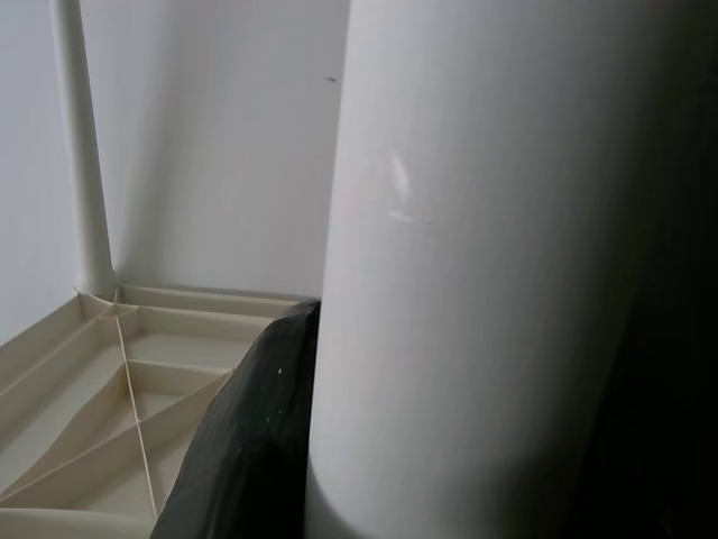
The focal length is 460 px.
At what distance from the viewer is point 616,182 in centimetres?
5.7

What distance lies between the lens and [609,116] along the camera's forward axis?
5.4cm

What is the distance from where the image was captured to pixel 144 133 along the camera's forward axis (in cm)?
52.2

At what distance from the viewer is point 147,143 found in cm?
52.5

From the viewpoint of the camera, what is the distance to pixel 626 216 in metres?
0.06

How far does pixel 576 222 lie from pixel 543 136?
0.038 feet

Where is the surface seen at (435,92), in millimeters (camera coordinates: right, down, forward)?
(9, -21, 56)

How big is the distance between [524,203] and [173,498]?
0.06 meters

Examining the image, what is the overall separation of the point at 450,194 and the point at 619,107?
0.02m

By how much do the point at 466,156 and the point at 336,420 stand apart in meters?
0.04

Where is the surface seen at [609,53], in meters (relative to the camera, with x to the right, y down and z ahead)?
(0.029, -0.024, 0.052)

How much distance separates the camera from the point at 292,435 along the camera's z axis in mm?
58

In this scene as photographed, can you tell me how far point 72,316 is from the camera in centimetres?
45.1

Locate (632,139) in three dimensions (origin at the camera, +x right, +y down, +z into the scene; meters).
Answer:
(0.034, -0.015, 0.056)

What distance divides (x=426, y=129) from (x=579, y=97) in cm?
1.8

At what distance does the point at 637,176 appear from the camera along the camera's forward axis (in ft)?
0.19

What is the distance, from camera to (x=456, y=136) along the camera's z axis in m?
0.06
